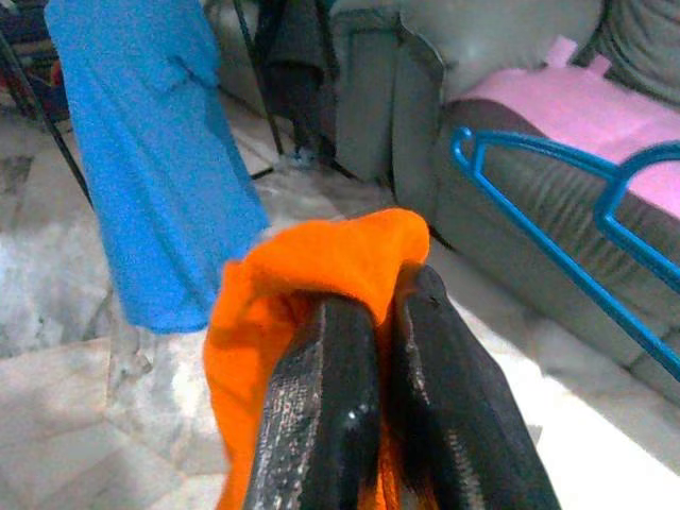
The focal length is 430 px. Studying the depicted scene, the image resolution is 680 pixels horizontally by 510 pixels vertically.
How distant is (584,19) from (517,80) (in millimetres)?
363

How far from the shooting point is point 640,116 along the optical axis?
88.7cm

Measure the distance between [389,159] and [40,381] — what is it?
0.980 metres

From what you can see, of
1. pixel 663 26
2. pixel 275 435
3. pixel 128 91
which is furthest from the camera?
pixel 663 26

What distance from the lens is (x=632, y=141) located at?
795mm

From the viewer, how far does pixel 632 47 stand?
3.358 feet

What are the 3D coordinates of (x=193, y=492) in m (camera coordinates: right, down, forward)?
(-0.264, 0.428, 0.757)

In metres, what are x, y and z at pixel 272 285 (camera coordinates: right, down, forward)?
(-0.014, 0.007, 0.087)

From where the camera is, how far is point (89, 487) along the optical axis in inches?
30.02

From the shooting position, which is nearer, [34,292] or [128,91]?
[128,91]

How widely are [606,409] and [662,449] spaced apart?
0.112 metres

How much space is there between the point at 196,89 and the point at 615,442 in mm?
1035

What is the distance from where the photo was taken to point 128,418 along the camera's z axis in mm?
839

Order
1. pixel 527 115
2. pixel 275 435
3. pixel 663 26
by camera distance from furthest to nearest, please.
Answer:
1. pixel 663 26
2. pixel 527 115
3. pixel 275 435

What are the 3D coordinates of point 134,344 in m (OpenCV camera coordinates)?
(-0.460, 0.206, 0.947)

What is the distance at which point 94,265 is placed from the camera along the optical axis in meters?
1.102

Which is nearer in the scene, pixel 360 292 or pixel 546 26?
pixel 360 292

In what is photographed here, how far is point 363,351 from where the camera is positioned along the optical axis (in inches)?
2.58

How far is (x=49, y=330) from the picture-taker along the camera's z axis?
0.965m

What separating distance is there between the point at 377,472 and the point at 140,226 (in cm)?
65.2

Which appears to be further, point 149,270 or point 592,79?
point 592,79

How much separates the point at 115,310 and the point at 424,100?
863 mm

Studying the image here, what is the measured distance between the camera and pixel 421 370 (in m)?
0.062
